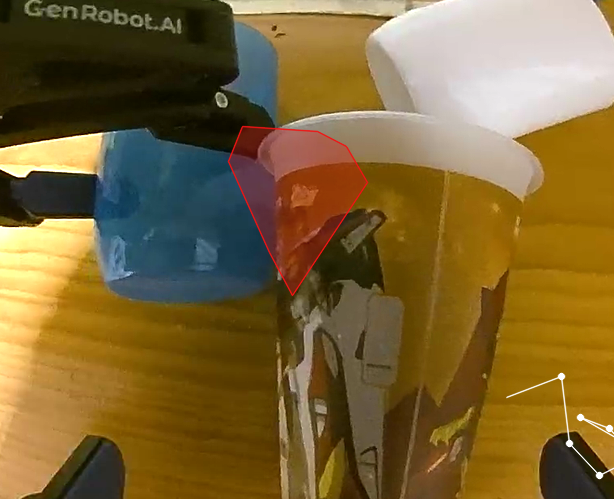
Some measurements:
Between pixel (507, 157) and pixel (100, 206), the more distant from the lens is pixel (100, 206).
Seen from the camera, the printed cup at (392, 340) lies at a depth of 0.112 metres.
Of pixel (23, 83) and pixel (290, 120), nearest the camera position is pixel (23, 83).
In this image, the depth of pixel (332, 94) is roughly 0.224 metres.
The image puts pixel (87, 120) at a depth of 0.115 metres.
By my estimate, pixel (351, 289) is 0.114 metres from the camera.
